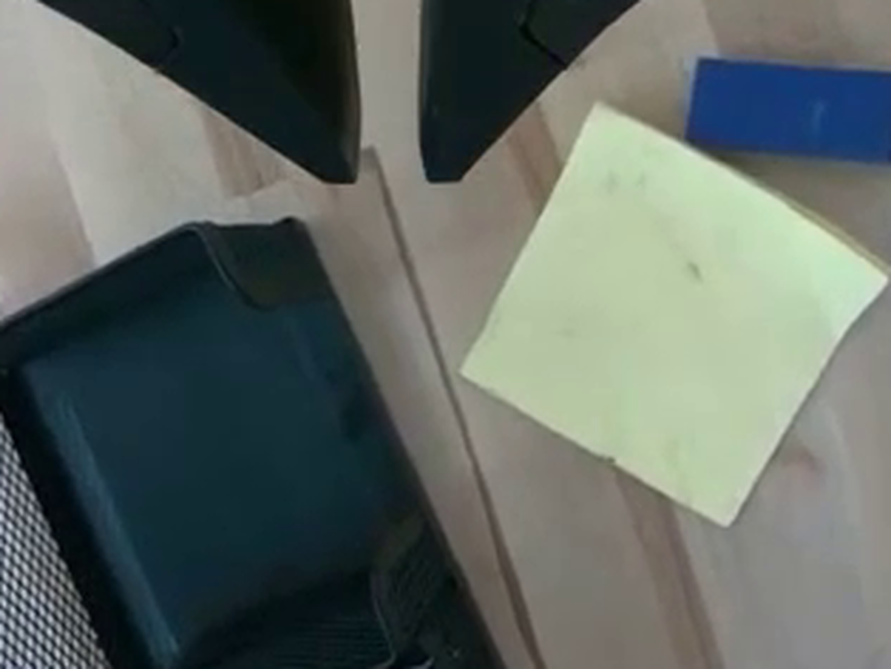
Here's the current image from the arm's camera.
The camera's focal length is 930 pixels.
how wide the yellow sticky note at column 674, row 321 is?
Roughly 7.6 cm.
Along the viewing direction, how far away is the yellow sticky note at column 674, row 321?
The camera is 22.2 cm from the yellow sticky note at column 674, row 321.
